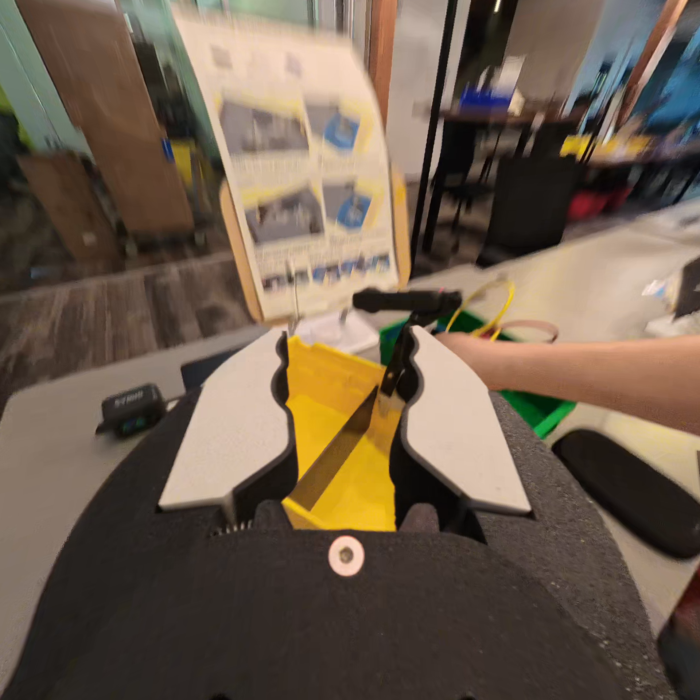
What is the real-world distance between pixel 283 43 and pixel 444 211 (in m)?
4.140

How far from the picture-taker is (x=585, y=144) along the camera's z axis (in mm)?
3029

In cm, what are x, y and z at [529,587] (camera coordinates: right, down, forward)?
(2.8, 3.7, 4.6)

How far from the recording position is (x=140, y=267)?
99.69 inches

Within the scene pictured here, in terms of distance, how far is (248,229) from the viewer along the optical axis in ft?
1.459

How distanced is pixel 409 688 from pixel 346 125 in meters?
0.611

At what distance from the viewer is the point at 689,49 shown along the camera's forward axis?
425.8cm

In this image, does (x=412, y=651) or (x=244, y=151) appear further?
(x=244, y=151)

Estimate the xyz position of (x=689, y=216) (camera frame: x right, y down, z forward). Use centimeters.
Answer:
(195.7, -77.1, 169.1)

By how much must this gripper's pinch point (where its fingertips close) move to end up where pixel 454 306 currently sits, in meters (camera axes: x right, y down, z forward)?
(0.117, -0.040, 0.181)

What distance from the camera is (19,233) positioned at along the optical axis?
3.053m

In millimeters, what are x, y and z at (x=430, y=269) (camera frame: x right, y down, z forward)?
(722, -722, 2648)

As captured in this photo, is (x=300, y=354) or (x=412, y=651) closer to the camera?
(x=412, y=651)

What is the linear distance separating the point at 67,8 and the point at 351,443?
3111mm

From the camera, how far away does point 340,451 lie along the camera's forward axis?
0.355 m

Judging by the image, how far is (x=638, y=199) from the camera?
15.729 ft

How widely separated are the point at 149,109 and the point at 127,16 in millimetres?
2785

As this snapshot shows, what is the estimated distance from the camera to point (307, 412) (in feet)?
1.477

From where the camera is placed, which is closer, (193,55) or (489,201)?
(193,55)

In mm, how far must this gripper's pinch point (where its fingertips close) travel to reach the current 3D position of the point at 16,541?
519

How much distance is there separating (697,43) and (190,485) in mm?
7890

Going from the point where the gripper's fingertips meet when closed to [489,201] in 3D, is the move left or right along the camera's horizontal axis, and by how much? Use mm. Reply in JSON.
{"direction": "right", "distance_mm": 2140}

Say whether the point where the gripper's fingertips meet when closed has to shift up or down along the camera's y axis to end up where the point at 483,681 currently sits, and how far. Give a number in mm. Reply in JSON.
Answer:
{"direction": "down", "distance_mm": 51}

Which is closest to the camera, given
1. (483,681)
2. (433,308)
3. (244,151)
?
(483,681)

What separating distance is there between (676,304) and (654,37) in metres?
6.416

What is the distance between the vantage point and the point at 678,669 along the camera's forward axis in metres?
0.368

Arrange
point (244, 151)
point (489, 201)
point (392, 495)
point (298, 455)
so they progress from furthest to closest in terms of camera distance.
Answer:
point (489, 201)
point (244, 151)
point (298, 455)
point (392, 495)
